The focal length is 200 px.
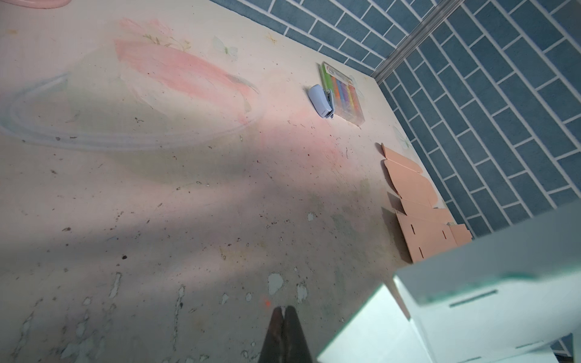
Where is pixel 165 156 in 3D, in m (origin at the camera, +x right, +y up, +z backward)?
(-0.122, 0.041, -0.211)

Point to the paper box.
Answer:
(471, 302)

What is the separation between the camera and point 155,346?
0.491 feet

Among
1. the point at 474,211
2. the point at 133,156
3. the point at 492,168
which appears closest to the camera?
the point at 133,156

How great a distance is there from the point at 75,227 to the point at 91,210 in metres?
0.015

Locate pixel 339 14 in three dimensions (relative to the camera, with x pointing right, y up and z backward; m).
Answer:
(0.145, 0.439, -0.521)

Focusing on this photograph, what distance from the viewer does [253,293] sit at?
20.2 centimetres

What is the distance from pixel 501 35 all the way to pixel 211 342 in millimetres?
891

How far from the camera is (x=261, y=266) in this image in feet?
0.715

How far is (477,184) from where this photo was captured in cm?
59.6

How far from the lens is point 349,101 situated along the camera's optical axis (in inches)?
19.08

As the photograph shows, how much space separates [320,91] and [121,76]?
0.317 m

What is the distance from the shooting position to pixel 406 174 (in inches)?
20.94

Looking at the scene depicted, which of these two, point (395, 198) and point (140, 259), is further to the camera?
point (395, 198)

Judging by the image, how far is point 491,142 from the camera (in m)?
0.565

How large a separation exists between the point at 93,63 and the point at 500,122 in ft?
2.806

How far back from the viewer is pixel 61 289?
0.449ft

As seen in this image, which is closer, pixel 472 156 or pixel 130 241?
pixel 130 241
